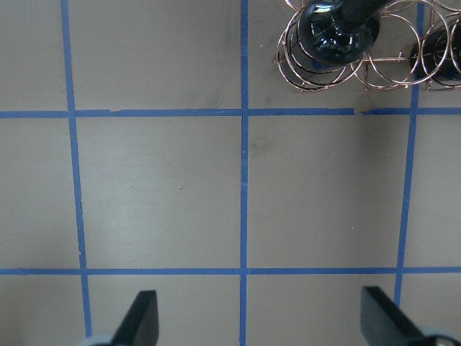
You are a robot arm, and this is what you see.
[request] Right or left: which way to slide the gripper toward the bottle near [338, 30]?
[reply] Right
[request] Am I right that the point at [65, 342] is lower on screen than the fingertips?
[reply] Yes
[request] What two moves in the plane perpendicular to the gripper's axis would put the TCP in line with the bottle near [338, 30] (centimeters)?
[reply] Right 7.7 centimeters, then up 16.6 centimeters
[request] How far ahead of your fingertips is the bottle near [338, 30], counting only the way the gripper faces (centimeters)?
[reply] 13.3 centimeters
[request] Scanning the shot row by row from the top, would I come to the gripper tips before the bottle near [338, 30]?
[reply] No
